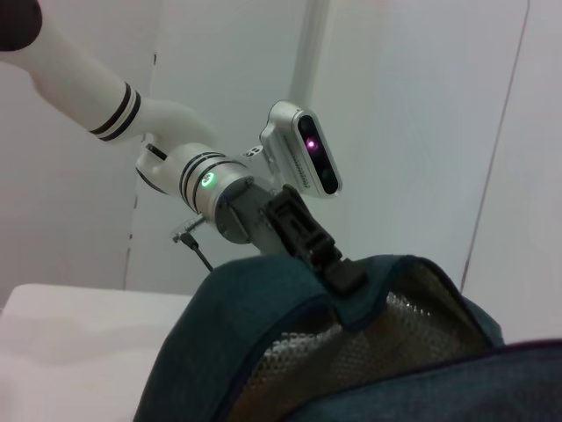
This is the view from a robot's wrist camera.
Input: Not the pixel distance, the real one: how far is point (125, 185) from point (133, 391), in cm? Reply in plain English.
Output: Going straight from point (125, 185) to point (133, 391) covers 114.4 cm.
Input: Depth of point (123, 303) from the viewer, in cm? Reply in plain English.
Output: The camera's distance to point (123, 303) comes out to 76.3 cm.
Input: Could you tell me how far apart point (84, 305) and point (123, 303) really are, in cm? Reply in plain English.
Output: Measured in 3D, the distance from point (84, 305) to point (123, 303) is 5.3 cm.
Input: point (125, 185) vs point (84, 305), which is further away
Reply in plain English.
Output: Of point (125, 185) and point (84, 305), the more distant from the viewpoint is point (125, 185).
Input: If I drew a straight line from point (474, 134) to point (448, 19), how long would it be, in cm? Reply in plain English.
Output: Measured point to point, point (474, 134) and point (448, 19) are 18.3 cm apart.
